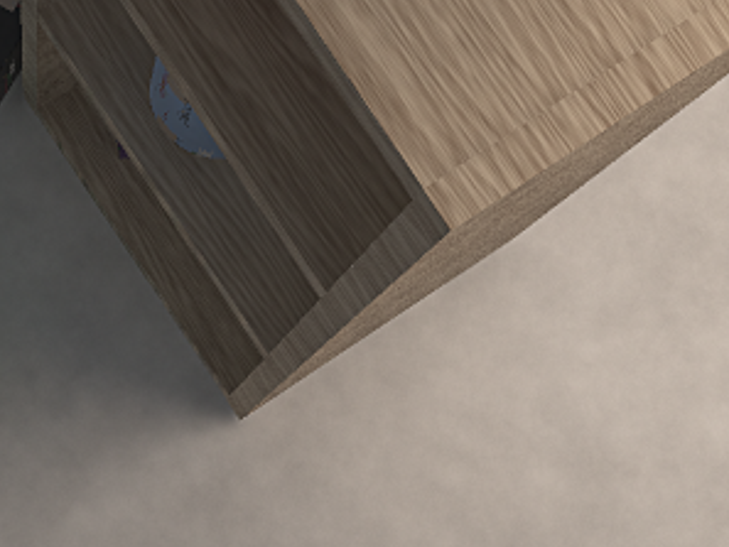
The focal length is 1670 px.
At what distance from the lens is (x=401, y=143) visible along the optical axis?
598mm

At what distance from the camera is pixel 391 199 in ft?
2.649

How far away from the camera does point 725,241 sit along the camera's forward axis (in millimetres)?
1299

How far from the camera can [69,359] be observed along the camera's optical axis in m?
1.185

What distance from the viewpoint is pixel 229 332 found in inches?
46.95

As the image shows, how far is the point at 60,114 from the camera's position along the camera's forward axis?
1200 millimetres

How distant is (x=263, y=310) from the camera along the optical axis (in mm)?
993

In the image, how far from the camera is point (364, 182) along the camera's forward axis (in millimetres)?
806

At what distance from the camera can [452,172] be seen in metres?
0.599

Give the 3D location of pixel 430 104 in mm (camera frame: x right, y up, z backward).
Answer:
(24, 61, -603)
